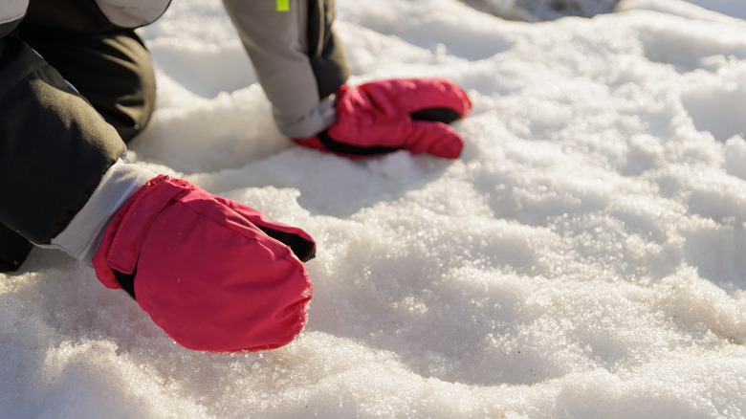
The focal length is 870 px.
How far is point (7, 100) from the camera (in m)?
0.646
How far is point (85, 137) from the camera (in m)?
0.664
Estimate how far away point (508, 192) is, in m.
0.876
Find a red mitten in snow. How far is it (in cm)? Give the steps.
Pixel: (208, 268)
Edges: (110, 224), (305, 310)
Apparent span = sqrt((305 - 110)^2 + (310 - 224)^2) = 213 px
Physical span ≈ 16.0 cm
Distance from the camera = focal length * physical span / apparent span = 870 * 16.0 / 213 = 65.4 cm
